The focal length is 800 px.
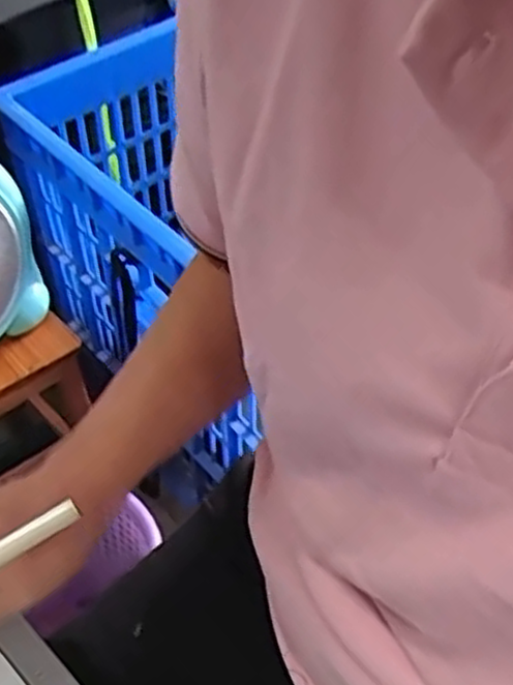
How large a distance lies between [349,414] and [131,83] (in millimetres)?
995

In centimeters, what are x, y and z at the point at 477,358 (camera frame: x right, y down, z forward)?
(6.1, 0.6, 23.3)

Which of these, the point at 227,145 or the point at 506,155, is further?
the point at 227,145

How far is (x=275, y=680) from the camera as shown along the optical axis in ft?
1.63

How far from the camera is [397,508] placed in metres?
0.28

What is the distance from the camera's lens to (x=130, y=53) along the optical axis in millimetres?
1173

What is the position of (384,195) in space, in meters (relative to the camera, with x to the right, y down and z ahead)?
(0.036, -0.040, 0.250)

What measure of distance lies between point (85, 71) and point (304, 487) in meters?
0.93

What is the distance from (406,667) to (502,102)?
0.798 ft

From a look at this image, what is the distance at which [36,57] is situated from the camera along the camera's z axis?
1.10 m

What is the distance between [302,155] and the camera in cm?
26.4

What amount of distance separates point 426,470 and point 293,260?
0.08 m

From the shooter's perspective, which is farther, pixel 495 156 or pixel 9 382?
pixel 9 382

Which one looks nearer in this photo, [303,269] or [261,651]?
[303,269]

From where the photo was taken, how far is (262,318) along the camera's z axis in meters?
0.31

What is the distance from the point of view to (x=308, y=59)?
25.4 cm

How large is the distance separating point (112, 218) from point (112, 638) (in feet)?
1.94

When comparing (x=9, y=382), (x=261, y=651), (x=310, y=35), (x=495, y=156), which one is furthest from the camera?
(x=9, y=382)

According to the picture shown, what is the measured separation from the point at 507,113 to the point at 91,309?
1.01 meters

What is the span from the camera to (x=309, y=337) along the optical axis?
286 mm

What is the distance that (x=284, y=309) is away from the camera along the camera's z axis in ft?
0.96

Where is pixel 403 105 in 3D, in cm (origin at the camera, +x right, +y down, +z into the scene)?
(3.8, -6.1, 24.0)

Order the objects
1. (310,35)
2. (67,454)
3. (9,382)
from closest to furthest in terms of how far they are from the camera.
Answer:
1. (310,35)
2. (67,454)
3. (9,382)
